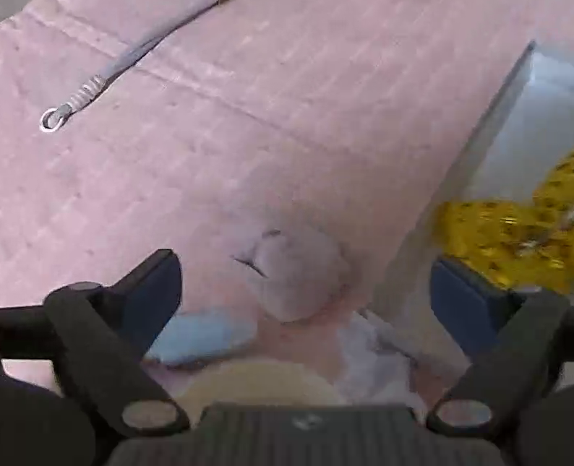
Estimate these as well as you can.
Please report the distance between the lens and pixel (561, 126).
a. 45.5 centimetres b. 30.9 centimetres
b
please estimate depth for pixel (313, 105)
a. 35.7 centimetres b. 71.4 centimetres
a
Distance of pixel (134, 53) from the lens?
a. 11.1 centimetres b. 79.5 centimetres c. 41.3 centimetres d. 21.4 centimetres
c
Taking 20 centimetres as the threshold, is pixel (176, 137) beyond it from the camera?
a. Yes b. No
a
